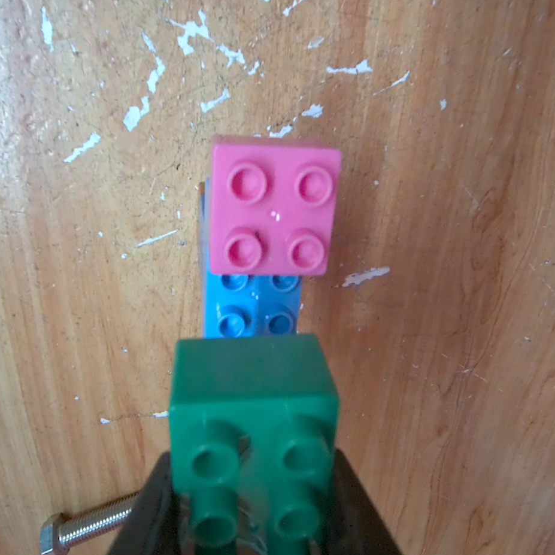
Would a 0.015 m slot accommodate the pink brick seen at (274, 208) widthwise? Return JSON.
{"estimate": false}

Which of these two is further from the camera: the wide light blue brick seen at (250, 310), the green brick seen at (253, 409)? Return JSON.
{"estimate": "wide light blue brick"}

How far is the wide light blue brick seen at (250, 310) located from the pink brick seen at (274, 208) in meters? Return JSON.
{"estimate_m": 0.041}

